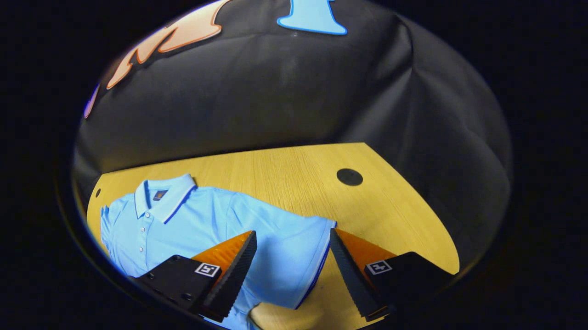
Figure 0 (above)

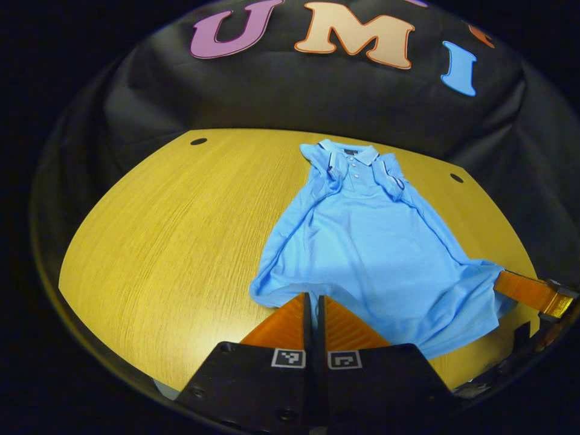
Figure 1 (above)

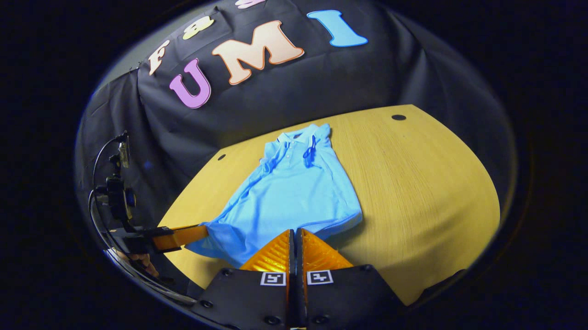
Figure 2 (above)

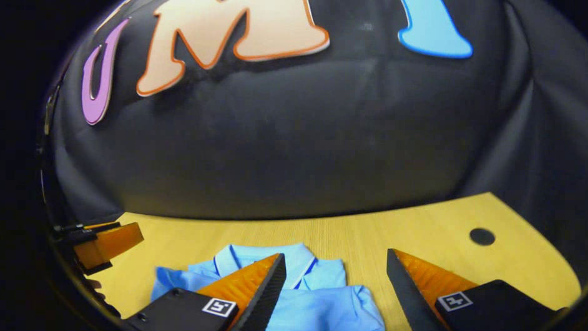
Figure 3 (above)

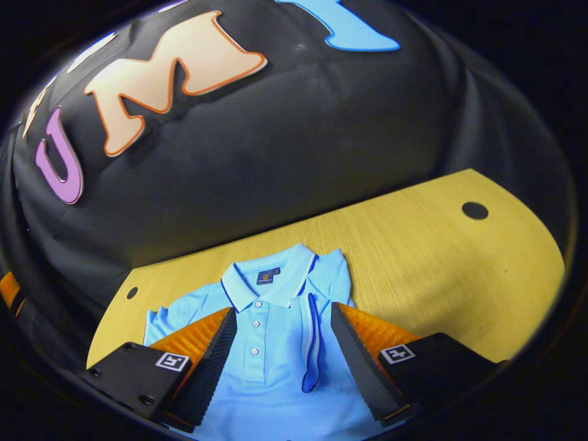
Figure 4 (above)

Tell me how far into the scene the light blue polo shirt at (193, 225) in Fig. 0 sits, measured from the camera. 16.0cm
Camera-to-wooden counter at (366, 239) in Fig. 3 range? 28.7cm
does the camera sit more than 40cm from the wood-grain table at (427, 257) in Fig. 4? no
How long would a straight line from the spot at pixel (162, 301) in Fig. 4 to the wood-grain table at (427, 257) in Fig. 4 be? 47.5cm
